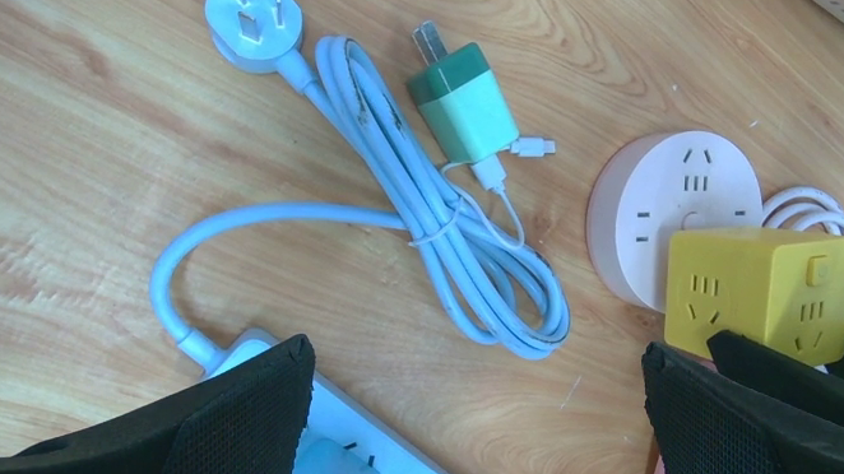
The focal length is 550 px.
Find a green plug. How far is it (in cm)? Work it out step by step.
Location: (454, 91)
Opposite edges: (422, 24), (488, 156)
Apparent span = sqrt((488 - 422)^2 + (156 - 24)^2) = 148 px
Real span: about 6.2 cm
Depth = focal length * real span / apparent span = 550 * 6.2 / 148 = 23.0 cm
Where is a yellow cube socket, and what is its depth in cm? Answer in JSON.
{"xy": [759, 279], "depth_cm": 23.0}
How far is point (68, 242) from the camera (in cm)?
22.2
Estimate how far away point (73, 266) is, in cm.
22.4
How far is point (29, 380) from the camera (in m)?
0.225
